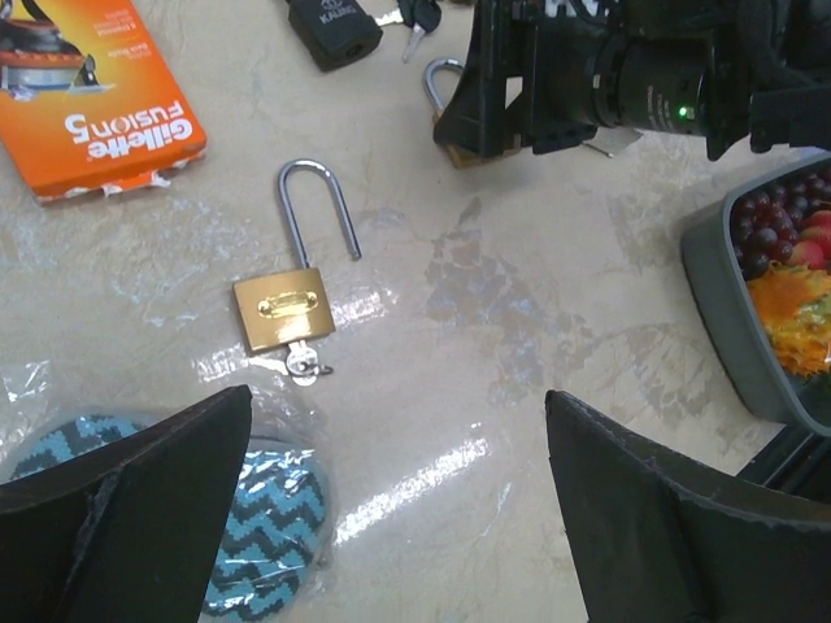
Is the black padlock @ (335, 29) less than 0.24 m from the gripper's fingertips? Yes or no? no
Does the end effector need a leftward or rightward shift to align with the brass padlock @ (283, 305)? left
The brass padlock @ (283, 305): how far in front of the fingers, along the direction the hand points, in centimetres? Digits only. 13.9
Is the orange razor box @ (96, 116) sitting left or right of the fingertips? left
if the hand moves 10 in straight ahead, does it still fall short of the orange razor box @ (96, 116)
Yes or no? no
